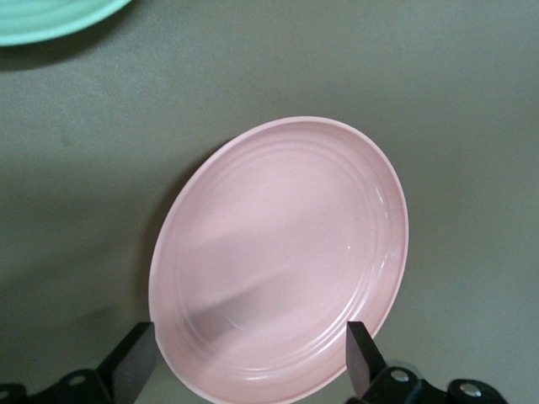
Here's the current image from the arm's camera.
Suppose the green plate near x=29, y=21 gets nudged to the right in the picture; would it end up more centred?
yes
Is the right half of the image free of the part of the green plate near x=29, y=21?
yes
